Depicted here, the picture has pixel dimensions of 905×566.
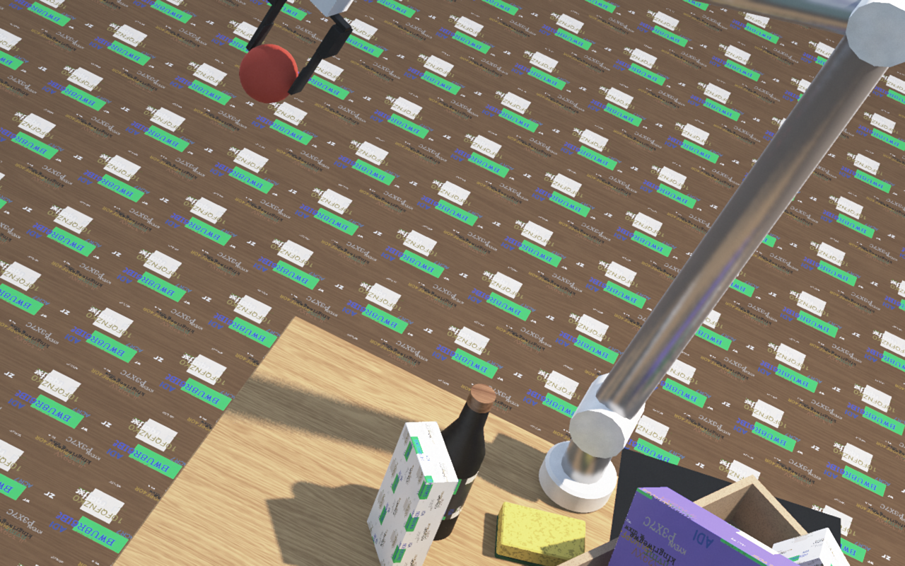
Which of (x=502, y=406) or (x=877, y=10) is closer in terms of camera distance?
(x=877, y=10)

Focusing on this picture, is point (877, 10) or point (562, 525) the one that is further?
point (562, 525)

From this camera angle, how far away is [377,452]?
98.10 inches

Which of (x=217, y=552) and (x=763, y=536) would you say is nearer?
(x=217, y=552)

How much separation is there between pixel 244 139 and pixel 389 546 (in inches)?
81.79

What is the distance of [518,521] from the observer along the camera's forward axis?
2434 mm

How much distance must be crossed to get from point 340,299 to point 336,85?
0.691 m

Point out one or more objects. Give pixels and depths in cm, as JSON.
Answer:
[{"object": "sponge", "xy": [537, 536], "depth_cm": 242.5}]

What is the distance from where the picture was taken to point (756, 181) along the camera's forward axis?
7.087ft

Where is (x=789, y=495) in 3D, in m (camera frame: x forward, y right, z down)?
(3.963, 0.666, 0.420)

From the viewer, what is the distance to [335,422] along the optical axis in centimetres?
250.8

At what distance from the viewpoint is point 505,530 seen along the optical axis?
2418mm

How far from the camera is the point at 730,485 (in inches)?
98.96

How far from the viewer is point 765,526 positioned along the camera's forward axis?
2.530 m

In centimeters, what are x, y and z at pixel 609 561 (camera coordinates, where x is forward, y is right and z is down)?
(240.1, 18.8, 33.3)

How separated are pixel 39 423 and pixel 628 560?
154.7 cm

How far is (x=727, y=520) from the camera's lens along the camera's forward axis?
256.6cm

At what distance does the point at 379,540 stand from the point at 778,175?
644mm
